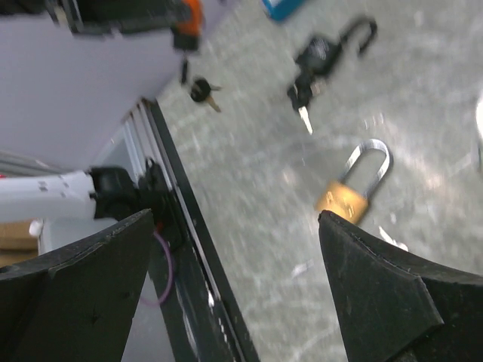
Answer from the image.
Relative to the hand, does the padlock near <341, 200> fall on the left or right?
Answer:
Right.
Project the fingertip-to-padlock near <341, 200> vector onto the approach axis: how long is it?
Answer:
13.7 centimetres.
